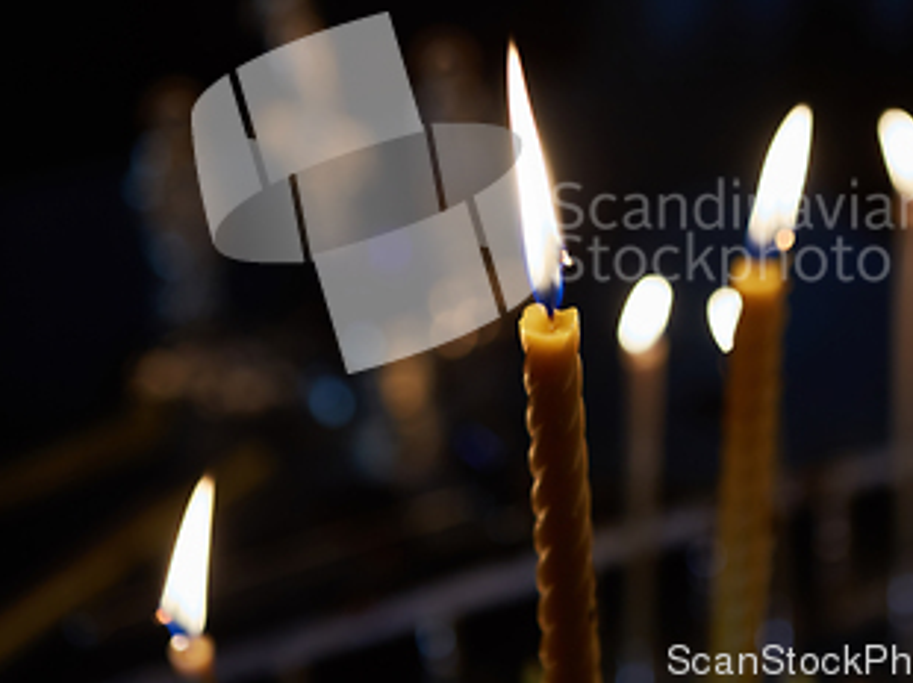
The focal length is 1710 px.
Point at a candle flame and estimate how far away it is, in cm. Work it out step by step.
Position in the image: (534, 192)
Edges: (513, 45), (552, 307)
Size in the image = sqrt((552 - 513)^2 + (307 - 45)^2) = 265 px
Real size ≈ 3.5 cm
Depth = focal length * real size / size in the image = 1710 * 3.5 / 265 = 22.6 cm
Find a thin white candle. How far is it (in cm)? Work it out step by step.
Position in the image: (908, 351)
Edges: (908, 116), (908, 628)
Size in the image = 628 - 116 = 512 px
Real size ≈ 11.9 cm
Depth = focal length * real size / size in the image = 1710 * 11.9 / 512 = 39.7 cm
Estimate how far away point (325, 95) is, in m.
0.536
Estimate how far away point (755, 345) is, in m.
0.243
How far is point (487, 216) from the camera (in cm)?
48.3
